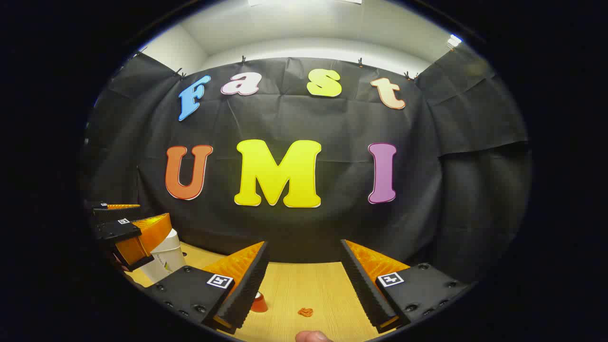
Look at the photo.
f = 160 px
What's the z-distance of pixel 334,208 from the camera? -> about 22.9 inches
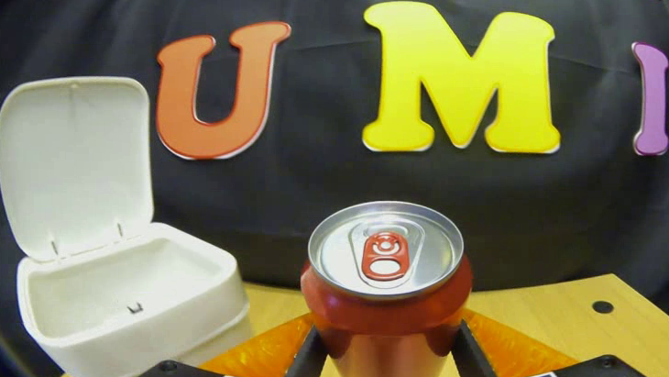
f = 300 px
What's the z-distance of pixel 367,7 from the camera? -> about 16.5 inches
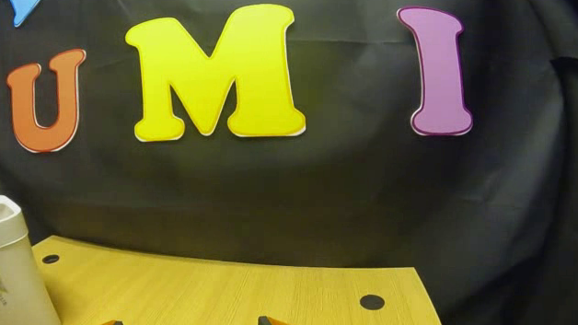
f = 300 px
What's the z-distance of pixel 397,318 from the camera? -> about 19.3 inches
